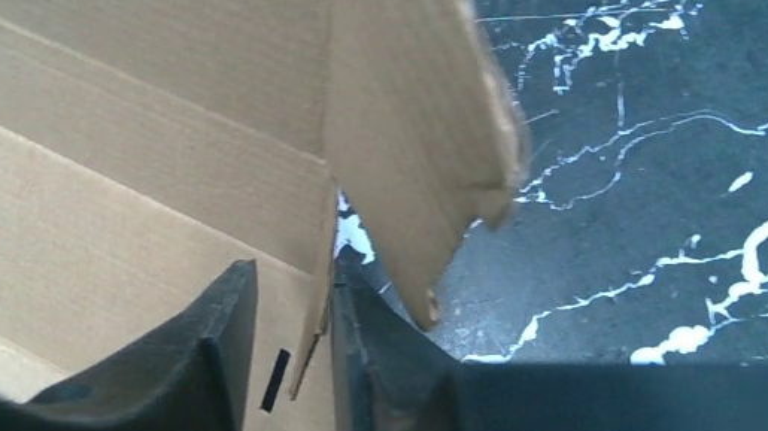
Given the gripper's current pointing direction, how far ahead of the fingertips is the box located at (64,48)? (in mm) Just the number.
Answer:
46
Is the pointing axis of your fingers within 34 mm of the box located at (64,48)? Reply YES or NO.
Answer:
NO
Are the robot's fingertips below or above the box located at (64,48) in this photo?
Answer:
below
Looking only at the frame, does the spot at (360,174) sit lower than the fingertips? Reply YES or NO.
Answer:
NO
